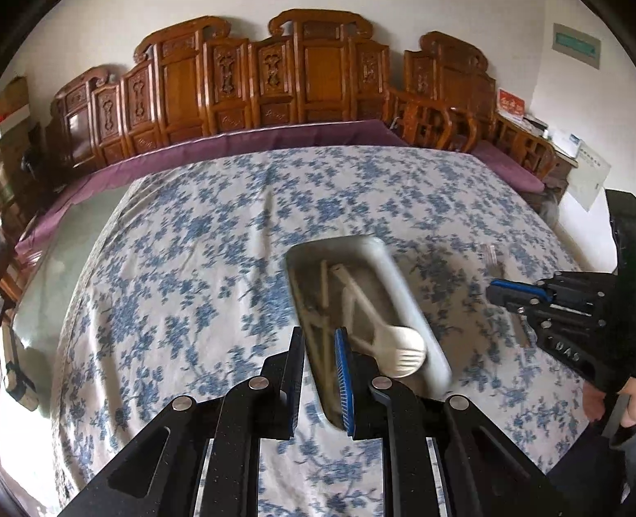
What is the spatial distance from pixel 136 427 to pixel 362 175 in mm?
580

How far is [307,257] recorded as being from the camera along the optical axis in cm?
30.7

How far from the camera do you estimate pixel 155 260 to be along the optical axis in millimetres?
344

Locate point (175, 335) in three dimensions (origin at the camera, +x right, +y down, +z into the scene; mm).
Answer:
(-174, 91, 261)

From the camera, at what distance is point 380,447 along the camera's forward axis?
18.5cm

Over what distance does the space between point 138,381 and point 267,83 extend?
1.241m

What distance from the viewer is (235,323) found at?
0.278 m

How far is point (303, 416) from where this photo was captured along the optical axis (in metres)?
0.209

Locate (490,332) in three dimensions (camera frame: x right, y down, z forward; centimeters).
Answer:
(23.0, 9.5, 26.9)

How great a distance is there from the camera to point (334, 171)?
526 mm

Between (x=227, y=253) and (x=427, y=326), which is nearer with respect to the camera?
(x=427, y=326)

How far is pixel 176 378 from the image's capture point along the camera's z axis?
8.86 inches

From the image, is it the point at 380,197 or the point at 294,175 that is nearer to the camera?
the point at 380,197

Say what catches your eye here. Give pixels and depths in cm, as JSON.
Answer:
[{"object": "flower-print cloth", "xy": [190, 256], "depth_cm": 35.0}, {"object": "tray", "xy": [397, 289], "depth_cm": 27.3}]

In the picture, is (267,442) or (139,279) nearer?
(267,442)

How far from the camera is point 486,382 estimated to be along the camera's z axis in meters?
0.223

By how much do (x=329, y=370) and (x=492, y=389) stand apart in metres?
0.201

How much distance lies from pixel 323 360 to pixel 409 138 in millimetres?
1045
